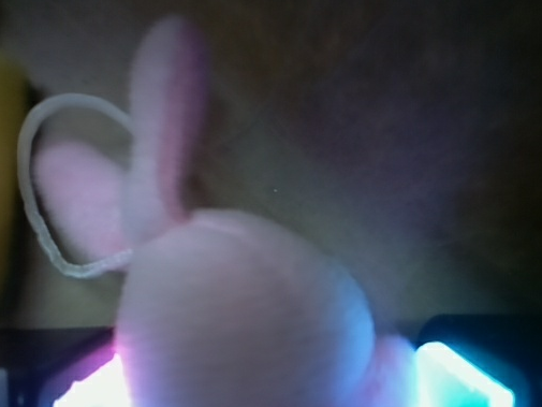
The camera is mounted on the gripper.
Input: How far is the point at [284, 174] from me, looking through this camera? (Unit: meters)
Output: Roughly 0.070 m.
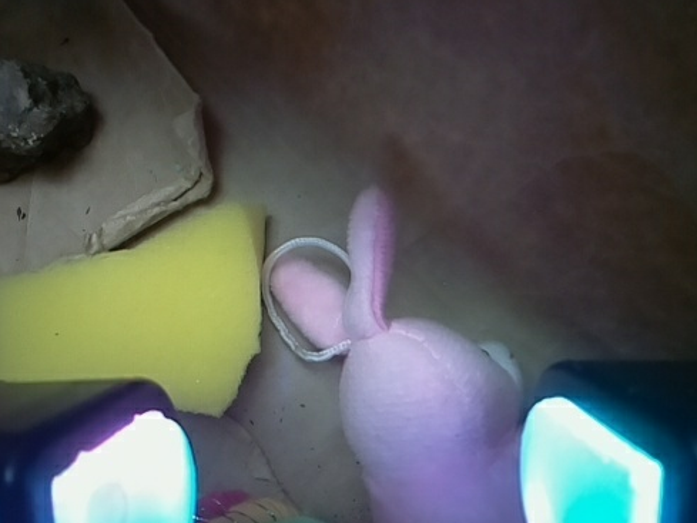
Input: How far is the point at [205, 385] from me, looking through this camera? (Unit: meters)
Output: Roughly 0.101 m.
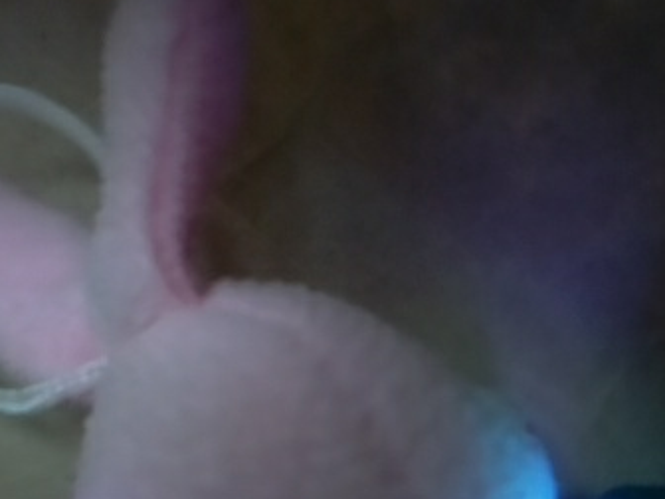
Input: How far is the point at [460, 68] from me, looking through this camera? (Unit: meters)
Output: Roughly 0.068 m.
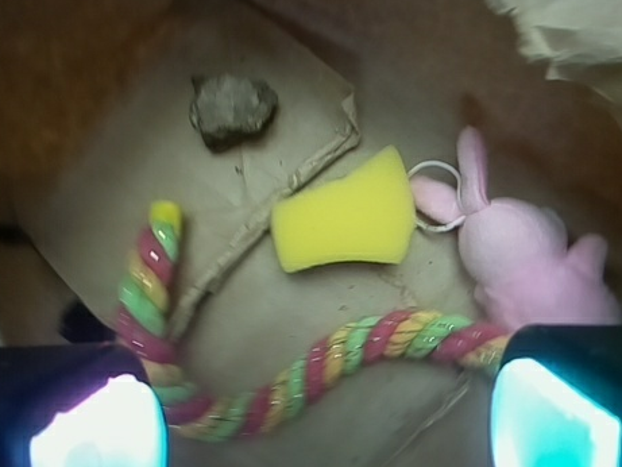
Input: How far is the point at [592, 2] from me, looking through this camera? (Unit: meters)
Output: Roughly 0.088 m.
